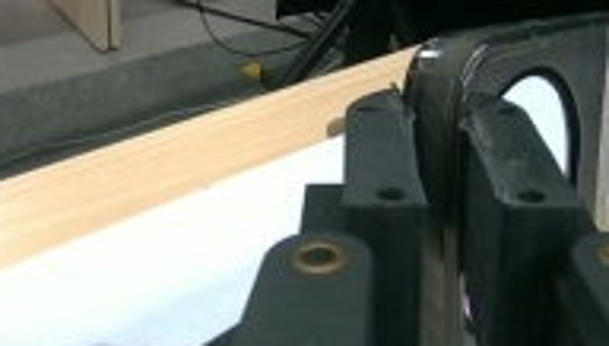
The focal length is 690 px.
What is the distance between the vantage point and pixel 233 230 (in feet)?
1.453

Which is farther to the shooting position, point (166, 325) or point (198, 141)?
point (198, 141)

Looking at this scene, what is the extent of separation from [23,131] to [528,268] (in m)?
1.616

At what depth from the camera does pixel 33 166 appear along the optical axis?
1.469m

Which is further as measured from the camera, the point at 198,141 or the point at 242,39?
the point at 242,39

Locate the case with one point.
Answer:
(528, 103)

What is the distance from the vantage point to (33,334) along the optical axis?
1.212ft

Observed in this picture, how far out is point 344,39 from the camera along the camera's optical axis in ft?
5.614

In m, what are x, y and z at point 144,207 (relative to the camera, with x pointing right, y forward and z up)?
(-0.106, 0.479, -0.022)

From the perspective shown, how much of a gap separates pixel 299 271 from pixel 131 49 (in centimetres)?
188.4

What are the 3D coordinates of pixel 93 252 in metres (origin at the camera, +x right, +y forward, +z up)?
(-0.121, 0.418, -0.045)

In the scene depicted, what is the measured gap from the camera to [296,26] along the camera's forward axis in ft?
6.574

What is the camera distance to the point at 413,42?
63.19 inches

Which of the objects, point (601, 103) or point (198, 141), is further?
point (198, 141)

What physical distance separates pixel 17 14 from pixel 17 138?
23.01 inches

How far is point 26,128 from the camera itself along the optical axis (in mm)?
1567

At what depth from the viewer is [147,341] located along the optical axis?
0.373 m

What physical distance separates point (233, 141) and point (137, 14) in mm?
1593
